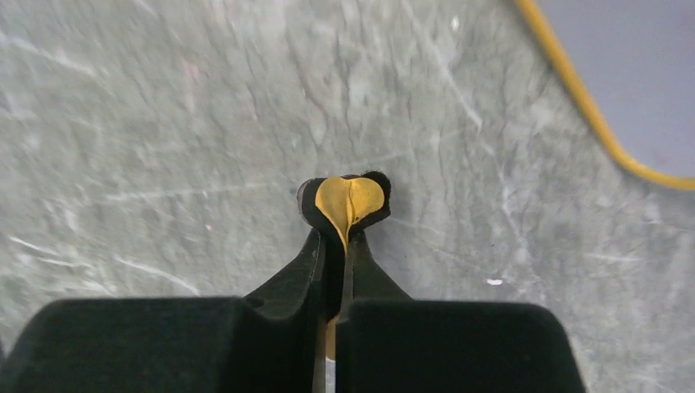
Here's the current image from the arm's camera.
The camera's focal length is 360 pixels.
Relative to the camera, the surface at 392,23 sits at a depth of 155 mm.
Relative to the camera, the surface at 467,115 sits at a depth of 165 mm.
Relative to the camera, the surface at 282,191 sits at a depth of 177 mm.
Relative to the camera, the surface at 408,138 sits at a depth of 169 mm.
